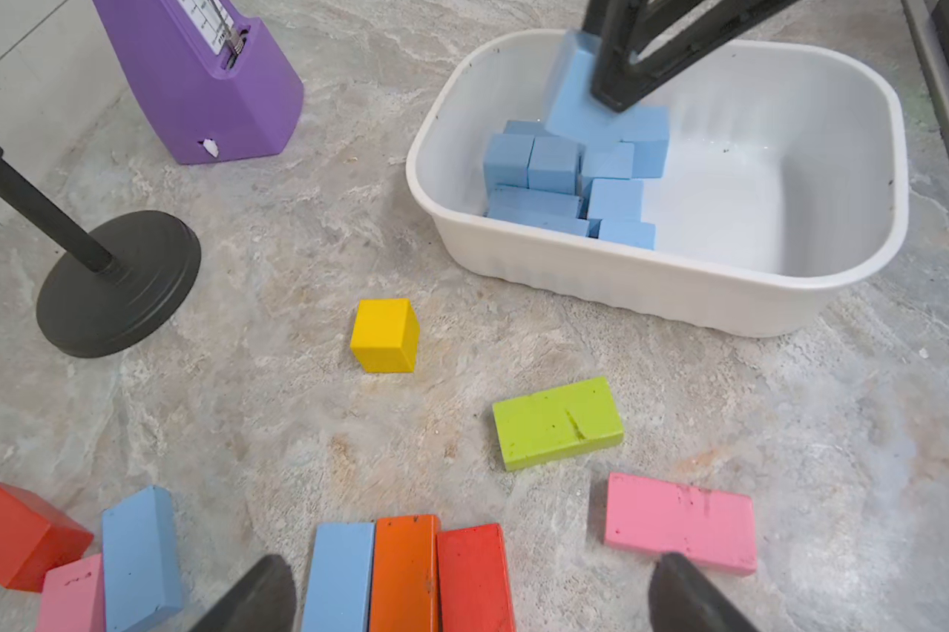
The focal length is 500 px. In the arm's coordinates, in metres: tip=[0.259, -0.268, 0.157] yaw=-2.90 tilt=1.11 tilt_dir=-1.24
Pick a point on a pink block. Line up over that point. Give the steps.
Pink block: at (665, 517)
Where the gripper would land: (538, 627)
Offset right in the image ≈ 0.058 m
Offset up in the image ≈ 0.035 m
Image right, in the arm's axes = (cos(yaw), sin(yaw)) = (cos(-2.90), sin(-2.90)) = (-0.971, -0.239)
Image up, in the arm's axes = (-sin(yaw), cos(yaw)) = (0.239, -0.971)
Move = offset right · image right + offset up · image up = 0.058 · (-0.971, -0.239) + 0.035 · (0.239, -0.971) = (-0.048, -0.048) m
Target = tip + move = (0.259, -0.268) + (-0.048, -0.048) = (0.211, -0.316) m
Distance to move = √((-0.048)² + (-0.048)²) = 0.068 m
Lined up before the move (within 0.02 m)? 0.068 ≥ 0.02, so no
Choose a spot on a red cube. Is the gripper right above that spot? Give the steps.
Red cube: at (12, 532)
Where the gripper would land: (538, 627)
Offset right in the image ≈ -0.250 m
Offset up in the image ≈ 0.038 m
Image right, in the arm's axes = (cos(yaw), sin(yaw)) = (cos(-2.90), sin(-2.90)) = (-0.971, -0.239)
Image up, in the arm's axes = (-sin(yaw), cos(yaw)) = (0.239, -0.971)
Move = offset right · image right + offset up · image up = -0.250 · (-0.971, -0.239) + 0.038 · (0.239, -0.971) = (0.252, 0.023) m
Target = tip + move = (0.259, -0.268) + (0.252, 0.023) = (0.511, -0.245) m
Distance to move = √(0.252² + 0.023²) = 0.253 m
Lined up (within 0.02 m)? 0.253 ≥ 0.02, so no
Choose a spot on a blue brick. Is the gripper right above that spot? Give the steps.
Blue brick: at (140, 535)
Where the gripper would land: (538, 627)
Offset right in the image ≈ -0.191 m
Offset up in the image ≈ 0.038 m
Image right, in the arm's axes = (cos(yaw), sin(yaw)) = (cos(-2.90), sin(-2.90)) = (-0.971, -0.239)
Image up, in the arm's axes = (-sin(yaw), cos(yaw)) = (0.239, -0.971)
Move = offset right · image right + offset up · image up = -0.191 · (-0.971, -0.239) + 0.038 · (0.239, -0.971) = (0.195, 0.009) m
Target = tip + move = (0.259, -0.268) + (0.195, 0.009) = (0.454, -0.259) m
Distance to move = √(0.195² + 0.009²) = 0.195 m
Lined up (within 0.02 m)? 0.195 ≥ 0.02, so no
